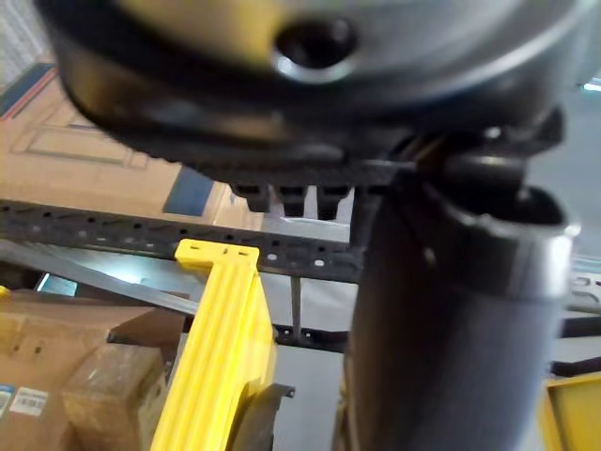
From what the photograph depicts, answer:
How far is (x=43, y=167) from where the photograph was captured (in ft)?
1.716

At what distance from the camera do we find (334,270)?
0.330m

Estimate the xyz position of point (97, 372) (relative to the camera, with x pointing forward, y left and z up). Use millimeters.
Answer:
(356, 272, -162)

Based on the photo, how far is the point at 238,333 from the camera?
28.8cm

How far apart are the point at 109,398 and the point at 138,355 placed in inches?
2.24

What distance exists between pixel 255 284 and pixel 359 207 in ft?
0.832

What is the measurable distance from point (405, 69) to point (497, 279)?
0.034 meters

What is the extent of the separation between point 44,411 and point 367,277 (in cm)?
49.6

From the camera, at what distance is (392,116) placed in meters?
0.045

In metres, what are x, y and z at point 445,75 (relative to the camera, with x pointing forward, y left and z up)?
(0.041, -0.020, 0.025)

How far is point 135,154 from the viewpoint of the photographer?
21.52 inches

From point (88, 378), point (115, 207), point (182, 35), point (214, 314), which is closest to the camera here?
point (182, 35)

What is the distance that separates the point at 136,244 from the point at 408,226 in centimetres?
36.0

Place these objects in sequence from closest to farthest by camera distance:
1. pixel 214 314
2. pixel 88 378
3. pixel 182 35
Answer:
pixel 182 35 < pixel 214 314 < pixel 88 378

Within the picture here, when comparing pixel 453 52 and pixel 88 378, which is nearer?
pixel 453 52

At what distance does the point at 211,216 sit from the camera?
48.6 cm

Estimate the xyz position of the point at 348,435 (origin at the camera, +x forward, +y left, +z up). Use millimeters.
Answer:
(71, -9, -48)

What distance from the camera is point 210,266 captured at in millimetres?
326

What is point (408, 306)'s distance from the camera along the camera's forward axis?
53 mm

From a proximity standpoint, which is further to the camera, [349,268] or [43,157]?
[43,157]

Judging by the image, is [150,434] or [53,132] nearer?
[150,434]

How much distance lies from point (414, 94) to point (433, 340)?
0.041 meters

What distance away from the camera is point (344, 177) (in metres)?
0.061
